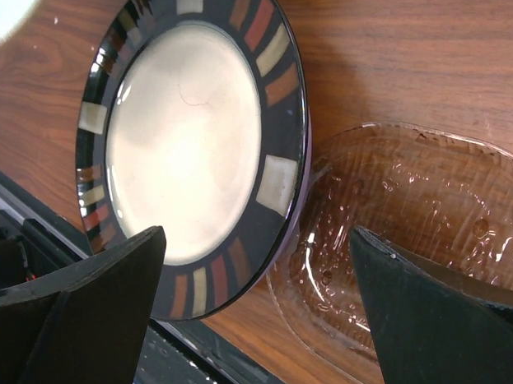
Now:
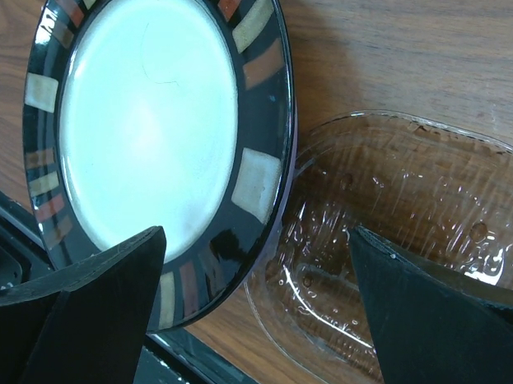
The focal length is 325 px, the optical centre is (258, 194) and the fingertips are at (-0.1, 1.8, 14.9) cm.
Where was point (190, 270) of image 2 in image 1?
[220, 265]
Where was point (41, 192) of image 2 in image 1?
[88, 203]
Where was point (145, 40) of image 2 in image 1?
[181, 71]
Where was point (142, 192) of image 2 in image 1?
[177, 200]
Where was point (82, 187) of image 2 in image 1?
[125, 198]
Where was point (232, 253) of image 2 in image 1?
[257, 246]
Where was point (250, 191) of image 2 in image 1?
[272, 190]
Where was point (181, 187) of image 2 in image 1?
[212, 193]
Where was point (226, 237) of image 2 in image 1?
[252, 232]
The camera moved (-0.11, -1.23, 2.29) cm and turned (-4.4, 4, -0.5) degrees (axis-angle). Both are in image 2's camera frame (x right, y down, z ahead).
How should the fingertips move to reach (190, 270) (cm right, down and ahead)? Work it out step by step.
Match in image 1: (220, 265)
Lens distortion: small
Corrected for the turn = (220, 265) rotated by (4.4, -4, 0.5) degrees = (197, 239)
Parallax in y = 239 - 270 = -31 px
Pixels from centre = 239 - 194 = 45 px
Depth = (focal length · move down - pixels from centre · move ahead) / parallax = (325 · (-1.23) - 45 · 2.29) / (-31) = (-399.75 - 103.05) / (-31) = -502.8 / (-31) = 16.2 cm
Right of the camera = (x - centre x) · depth / focal length = (190 - 258) · 16.2 / 325 = -3.4 cm
Down from the camera = (y - centre y) · depth / focal length = (270 - 194) · 16.2 / 325 = 3.8 cm
From the fingertips = (right, down, depth) - fingertips = (-3.4, 3.8, 16.2) - (-0.1, 1.8, 14.9) = (-3.3, 2.0, 1.3) cm
Is that point where the fingertips would close? no
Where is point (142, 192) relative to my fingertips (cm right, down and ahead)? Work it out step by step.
Match in image 1: (177, 200)
Lens distortion: small
Corrected for the turn = (177, 200) rotated by (4.4, -4, 0.5) degrees = (152, 174)
Parallax in y = 174 - 192 = -18 px
Pixels from centre = 174 - 194 = -20 px
Depth = (focal length · move down - pixels from centre · move ahead) / parallax = (325 · (-1.23) - (-20) · 2.29) / (-18) = (-399.75 - (-45.8)) / (-18) = -353.95 / (-18) = 19.7 cm
Right of the camera = (x - centre x) · depth / focal length = (142 - 258) · 19.7 / 325 = -7.0 cm
Down from the camera = (y - centre y) · depth / focal length = (192 - 194) · 19.7 / 325 = -0.1 cm
From the fingertips = (right, down, depth) - fingertips = (-7.0, -0.1, 19.7) - (-0.1, 1.8, 14.9) = (-6.9, -1.9, 4.8) cm
Is that point where the fingertips would close? no
